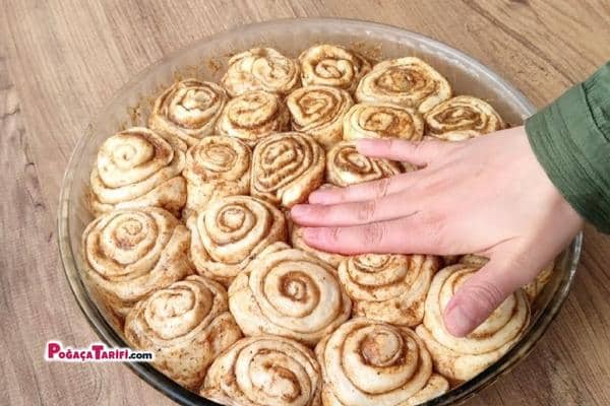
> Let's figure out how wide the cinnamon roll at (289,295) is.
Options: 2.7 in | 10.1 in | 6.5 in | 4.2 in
2.7 in
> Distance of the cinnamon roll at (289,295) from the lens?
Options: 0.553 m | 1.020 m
0.553 m
